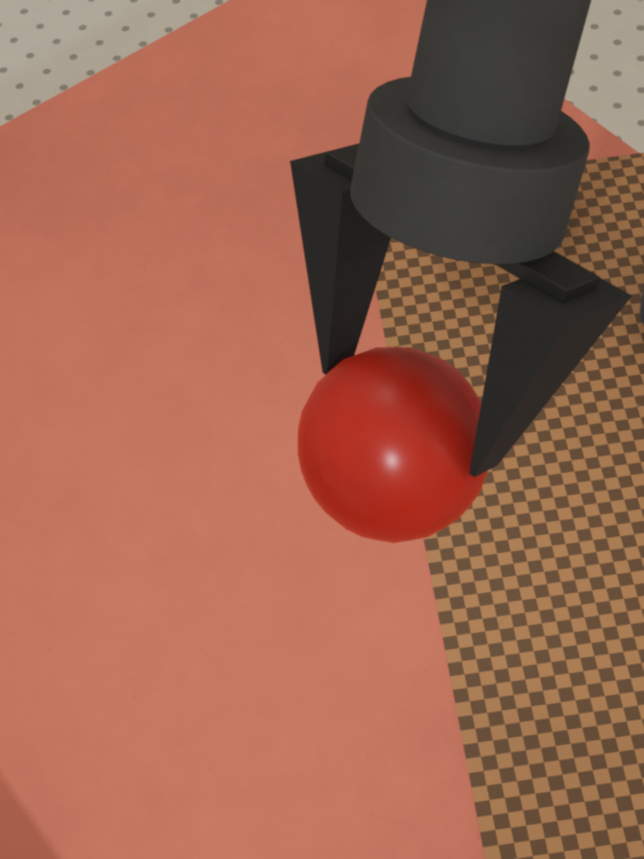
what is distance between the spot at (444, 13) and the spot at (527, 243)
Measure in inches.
Looks like 3.4 inches.

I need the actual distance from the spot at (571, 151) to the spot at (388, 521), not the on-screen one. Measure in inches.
I get 6.4 inches.

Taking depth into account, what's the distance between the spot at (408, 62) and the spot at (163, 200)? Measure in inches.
Around 9.0 inches.

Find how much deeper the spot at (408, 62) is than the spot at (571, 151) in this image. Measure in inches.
The spot at (408, 62) sits 24.4 inches further back.

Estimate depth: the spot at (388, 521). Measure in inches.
That's 22.9 inches.

